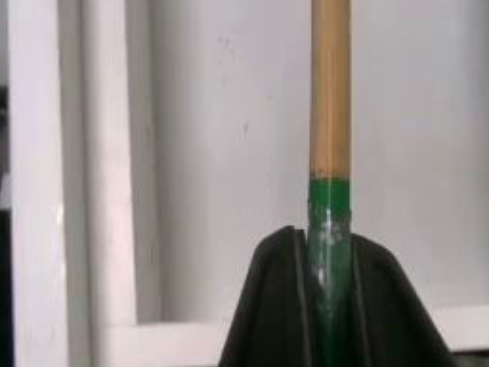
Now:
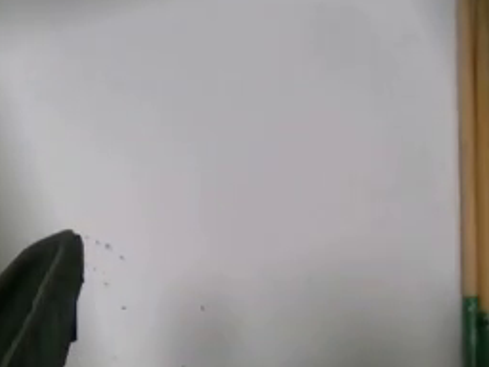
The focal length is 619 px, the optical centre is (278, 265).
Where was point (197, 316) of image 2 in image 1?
[260, 94]
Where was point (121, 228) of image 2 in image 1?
[232, 31]
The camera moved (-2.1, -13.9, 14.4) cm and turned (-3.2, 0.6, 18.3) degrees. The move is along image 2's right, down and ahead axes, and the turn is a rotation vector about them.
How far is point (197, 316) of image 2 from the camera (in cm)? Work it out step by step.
In image 1: (260, 94)
Lens distortion: small
Without the rotation = (260, 94) rotated by (3.2, -0.6, -18.3) degrees = (194, 72)
Disparity in y = 72 − 316 = -244 px
Pixels from centre = 72 − 265 = -193 px
Depth = (focal length × move down − pixels from centre × move ahead) / disparity = (619 × (-13.9) − (-193) × 14.4) / (-244) = (-8604.1 − (-2779.2)) / (-244) = -5824.9 / (-244) = 23.9 cm
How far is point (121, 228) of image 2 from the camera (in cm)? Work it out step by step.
In image 1: (232, 31)
Lens distortion: small
Without the rotation = (232, 31) rotated by (3.2, -0.6, -18.3) degrees = (146, 19)
Disparity in y = 19 − 228 = -209 px
Pixels from centre = 19 − 265 = -246 px
Depth = (focal length × move down − pixels from centre × move ahead) / disparity = (619 × (-13.9) − (-246) × 14.4) / (-209) = (-8604.1 − (-3542.4)) / (-209) = -5061.7 / (-209) = 24.2 cm
